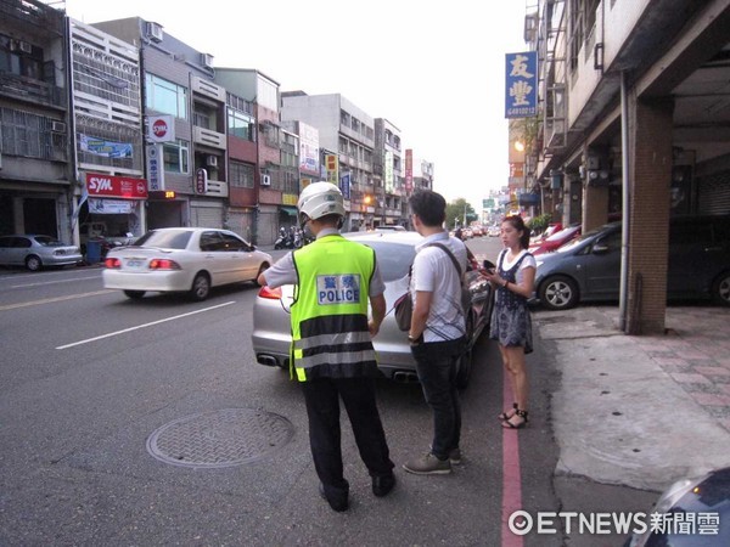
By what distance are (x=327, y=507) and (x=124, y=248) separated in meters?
8.82

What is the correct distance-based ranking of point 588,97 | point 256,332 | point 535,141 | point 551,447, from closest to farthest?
1. point 551,447
2. point 256,332
3. point 588,97
4. point 535,141

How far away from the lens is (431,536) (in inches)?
109

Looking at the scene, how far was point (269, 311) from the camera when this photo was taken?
5.00 metres

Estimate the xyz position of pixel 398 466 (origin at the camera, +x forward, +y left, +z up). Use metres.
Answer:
(3.58, -0.23, -1.31)

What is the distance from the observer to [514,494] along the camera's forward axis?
323cm

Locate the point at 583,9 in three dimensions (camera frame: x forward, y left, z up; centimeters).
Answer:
(1104, -457, 553)

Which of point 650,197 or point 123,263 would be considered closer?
point 650,197

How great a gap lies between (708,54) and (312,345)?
207 inches

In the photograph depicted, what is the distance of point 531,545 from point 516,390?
1630 mm

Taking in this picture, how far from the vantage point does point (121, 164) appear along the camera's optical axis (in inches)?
1117

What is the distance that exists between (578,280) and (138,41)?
96.6 feet

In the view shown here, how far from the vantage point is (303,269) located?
2.90 m

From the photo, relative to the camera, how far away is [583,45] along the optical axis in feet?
34.5

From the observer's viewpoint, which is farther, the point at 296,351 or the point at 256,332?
the point at 256,332

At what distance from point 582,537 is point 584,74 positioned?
9383mm

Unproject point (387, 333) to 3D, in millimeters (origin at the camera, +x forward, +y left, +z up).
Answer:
(4555, -194, -520)

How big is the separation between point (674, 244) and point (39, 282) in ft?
53.8

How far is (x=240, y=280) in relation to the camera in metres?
12.2

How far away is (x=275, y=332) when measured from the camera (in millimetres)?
4945

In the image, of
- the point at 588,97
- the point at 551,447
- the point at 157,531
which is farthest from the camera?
the point at 588,97

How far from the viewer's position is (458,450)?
3600 mm

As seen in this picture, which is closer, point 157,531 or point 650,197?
point 157,531
